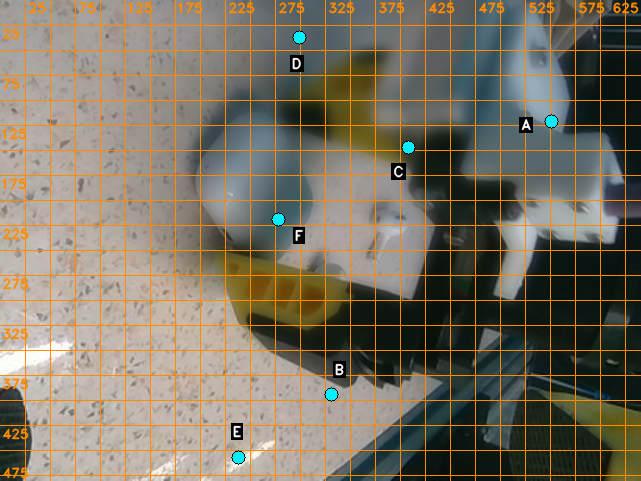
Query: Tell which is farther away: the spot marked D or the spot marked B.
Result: The spot marked B is further away.
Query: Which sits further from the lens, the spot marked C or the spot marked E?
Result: Looks like the spot marked E.
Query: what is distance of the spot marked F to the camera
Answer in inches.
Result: 9.2 inches, roughly.
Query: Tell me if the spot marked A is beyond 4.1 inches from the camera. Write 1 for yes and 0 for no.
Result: 1
